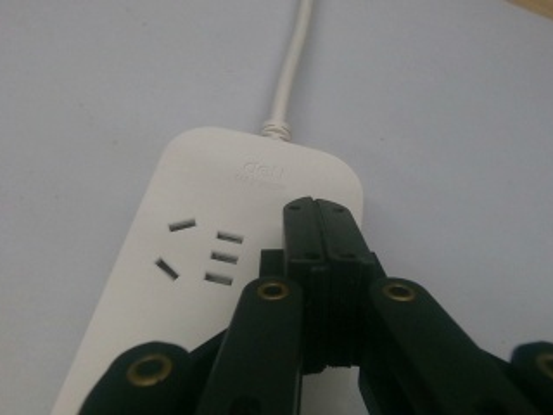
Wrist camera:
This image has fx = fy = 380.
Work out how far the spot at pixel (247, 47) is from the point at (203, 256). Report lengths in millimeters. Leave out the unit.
135

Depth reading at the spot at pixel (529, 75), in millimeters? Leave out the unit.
227

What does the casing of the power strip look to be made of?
It looks to be made of smooth white plastic.

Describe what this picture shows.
A black gripper is in front of a white power strip with a white cord, lying on a plain pale grey surface.

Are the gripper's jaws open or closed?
The gripper's jaws are closed, with their tips together.

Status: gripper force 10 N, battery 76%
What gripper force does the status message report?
10 N

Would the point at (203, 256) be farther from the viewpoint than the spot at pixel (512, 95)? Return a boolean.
false

